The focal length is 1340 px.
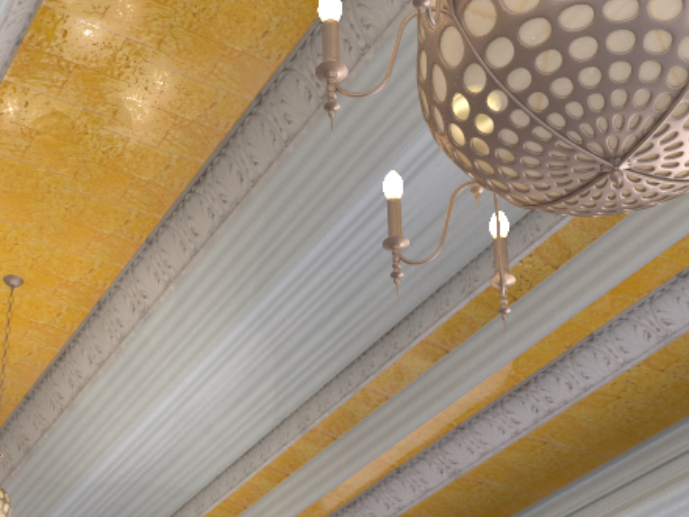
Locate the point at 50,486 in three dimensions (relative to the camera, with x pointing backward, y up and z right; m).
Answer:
(-7.44, -1.28, -1.66)

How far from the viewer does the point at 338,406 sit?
19.0 ft

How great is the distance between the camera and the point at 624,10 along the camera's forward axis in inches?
89.9

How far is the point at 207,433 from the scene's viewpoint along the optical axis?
6607 mm

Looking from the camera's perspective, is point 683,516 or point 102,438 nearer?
point 683,516

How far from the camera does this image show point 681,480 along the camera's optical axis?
4764 millimetres

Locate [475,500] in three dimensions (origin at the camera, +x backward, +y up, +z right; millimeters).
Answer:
(-5848, -1068, 583)

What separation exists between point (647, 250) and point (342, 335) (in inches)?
64.0

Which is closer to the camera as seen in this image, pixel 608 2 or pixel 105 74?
pixel 608 2

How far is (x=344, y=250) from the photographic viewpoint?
5414 millimetres

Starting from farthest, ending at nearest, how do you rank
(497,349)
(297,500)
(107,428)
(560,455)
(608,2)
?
(107,428)
(297,500)
(560,455)
(497,349)
(608,2)

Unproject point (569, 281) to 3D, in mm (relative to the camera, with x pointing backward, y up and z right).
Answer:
(-4817, -92, 796)

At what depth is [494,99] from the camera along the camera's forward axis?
2.42m

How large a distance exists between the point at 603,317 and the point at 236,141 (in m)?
1.69

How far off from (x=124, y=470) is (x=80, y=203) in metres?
1.74

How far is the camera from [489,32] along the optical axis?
93.1 inches

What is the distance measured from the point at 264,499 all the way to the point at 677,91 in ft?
14.7

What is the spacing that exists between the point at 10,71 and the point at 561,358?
2352mm

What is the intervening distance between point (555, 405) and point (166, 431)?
2319mm

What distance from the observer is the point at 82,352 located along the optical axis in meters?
6.82

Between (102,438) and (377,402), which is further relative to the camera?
(102,438)

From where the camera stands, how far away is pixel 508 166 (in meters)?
2.51

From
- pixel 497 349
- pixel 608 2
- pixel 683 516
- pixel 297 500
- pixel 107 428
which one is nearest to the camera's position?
pixel 608 2
